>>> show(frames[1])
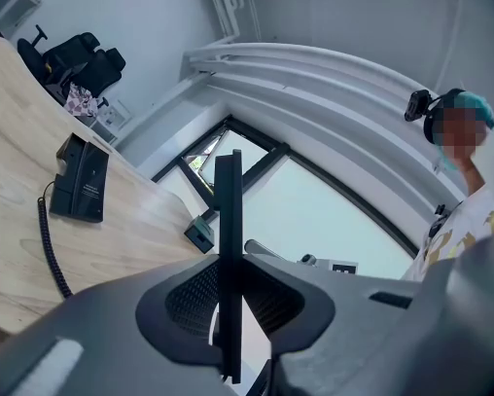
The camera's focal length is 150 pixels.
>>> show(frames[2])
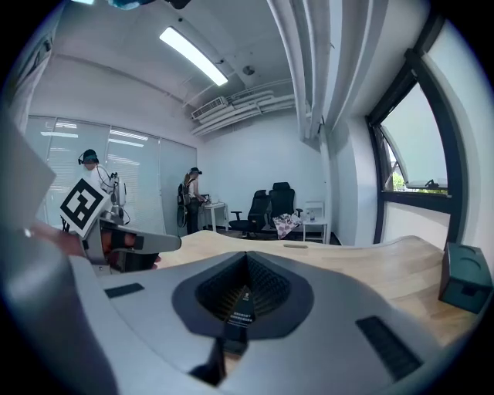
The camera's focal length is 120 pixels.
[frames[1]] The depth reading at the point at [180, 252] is 52.6 centimeters.
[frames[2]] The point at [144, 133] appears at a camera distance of 185.3 centimeters.
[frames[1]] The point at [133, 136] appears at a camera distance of 181.1 centimeters.
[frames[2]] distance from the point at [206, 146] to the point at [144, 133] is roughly 171.5 centimeters
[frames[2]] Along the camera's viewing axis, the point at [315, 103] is 106.7 centimeters out.
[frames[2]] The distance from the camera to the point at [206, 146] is 323.9 centimeters.
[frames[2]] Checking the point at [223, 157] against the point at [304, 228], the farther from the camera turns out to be the point at [223, 157].
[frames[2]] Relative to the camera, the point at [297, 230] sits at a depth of 230.2 centimeters.
